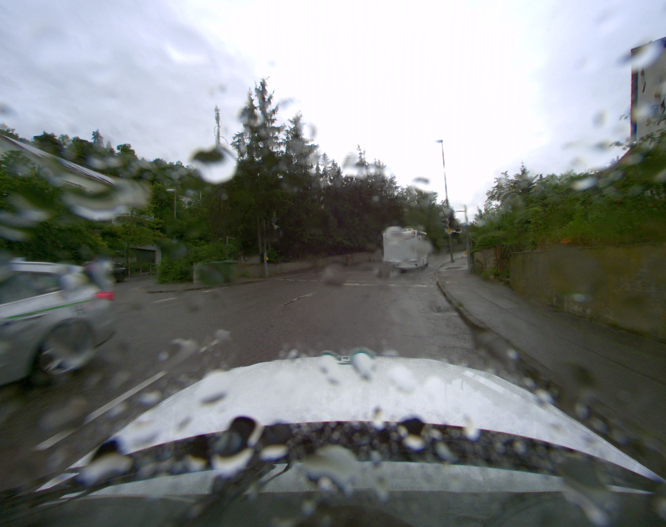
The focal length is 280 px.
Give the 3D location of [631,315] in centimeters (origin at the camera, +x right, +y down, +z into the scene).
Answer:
(465, 80, 427)

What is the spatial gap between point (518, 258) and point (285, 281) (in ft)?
33.7

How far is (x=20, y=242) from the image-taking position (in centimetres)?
1792

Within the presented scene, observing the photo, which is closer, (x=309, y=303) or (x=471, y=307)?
(x=471, y=307)

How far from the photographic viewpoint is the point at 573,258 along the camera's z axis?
18.3ft

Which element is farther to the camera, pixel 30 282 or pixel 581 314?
pixel 581 314

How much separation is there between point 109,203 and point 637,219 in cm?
5334

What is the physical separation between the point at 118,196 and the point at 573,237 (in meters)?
53.9

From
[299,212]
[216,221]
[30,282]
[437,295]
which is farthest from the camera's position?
[299,212]

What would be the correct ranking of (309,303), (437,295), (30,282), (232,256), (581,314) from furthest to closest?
(232,256)
(437,295)
(309,303)
(581,314)
(30,282)

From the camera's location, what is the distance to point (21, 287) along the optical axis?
346 centimetres

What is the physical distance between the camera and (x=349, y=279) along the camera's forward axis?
48.7ft

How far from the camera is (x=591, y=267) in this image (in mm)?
5130

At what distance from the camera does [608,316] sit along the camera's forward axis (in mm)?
4709

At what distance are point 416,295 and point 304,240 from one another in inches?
531

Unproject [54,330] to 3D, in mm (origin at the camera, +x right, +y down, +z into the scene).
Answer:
(-3287, 775, 3556)

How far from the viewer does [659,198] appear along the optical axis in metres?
4.07

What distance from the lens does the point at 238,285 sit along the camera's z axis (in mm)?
13571

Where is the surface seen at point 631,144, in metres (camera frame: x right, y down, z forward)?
(4.99, -1.95, 4.44)

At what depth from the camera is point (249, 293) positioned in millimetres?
10840

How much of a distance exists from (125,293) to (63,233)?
80.3ft

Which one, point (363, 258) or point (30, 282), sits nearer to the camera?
point (30, 282)

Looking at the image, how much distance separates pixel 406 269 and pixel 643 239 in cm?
1319
